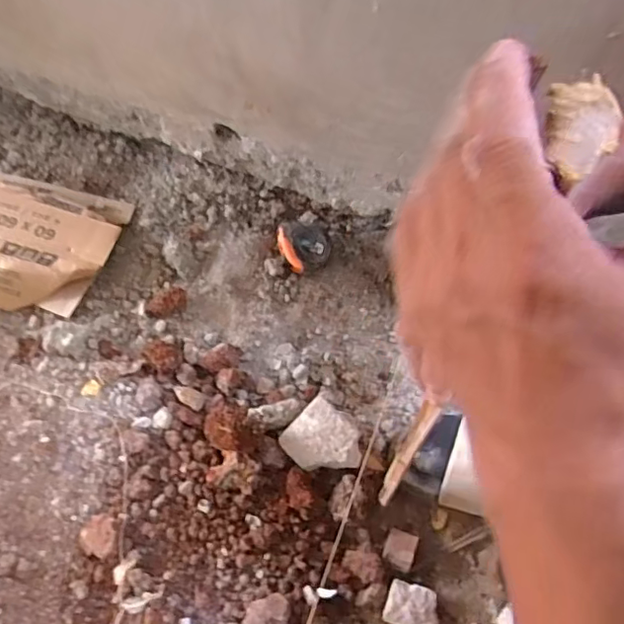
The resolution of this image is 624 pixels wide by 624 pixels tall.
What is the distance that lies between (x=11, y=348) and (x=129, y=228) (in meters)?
0.23

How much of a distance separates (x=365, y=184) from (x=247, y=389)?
0.989 ft

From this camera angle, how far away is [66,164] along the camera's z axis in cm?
78.4

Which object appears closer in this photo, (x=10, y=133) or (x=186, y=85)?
(x=186, y=85)

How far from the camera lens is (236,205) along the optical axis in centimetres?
78.6

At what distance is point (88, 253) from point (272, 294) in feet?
0.83

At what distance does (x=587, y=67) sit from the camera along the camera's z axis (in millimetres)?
513

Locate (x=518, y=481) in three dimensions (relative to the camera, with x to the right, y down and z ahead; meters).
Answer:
(0.071, 0.059, 0.201)

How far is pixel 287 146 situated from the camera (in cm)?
70.9

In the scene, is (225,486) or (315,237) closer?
(225,486)

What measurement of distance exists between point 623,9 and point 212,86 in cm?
41.5

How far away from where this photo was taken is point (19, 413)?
0.62 meters

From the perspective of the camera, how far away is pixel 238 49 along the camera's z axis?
2.007ft

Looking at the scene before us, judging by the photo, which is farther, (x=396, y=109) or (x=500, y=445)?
(x=396, y=109)

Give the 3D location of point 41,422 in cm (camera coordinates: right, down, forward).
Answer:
(-32.3, 13.1, 62.1)

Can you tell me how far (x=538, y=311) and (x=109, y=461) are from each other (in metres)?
0.56

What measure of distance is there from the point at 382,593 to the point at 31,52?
80.0cm

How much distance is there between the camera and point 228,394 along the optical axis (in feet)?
2.20

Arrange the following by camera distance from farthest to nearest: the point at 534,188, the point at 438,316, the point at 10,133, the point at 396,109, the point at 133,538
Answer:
the point at 10,133
the point at 396,109
the point at 133,538
the point at 438,316
the point at 534,188

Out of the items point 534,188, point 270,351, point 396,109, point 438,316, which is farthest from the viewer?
point 270,351

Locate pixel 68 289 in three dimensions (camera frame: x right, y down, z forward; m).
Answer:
(-0.326, -0.030, 0.701)

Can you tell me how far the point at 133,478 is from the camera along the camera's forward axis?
605 mm

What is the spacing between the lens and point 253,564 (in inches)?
22.95
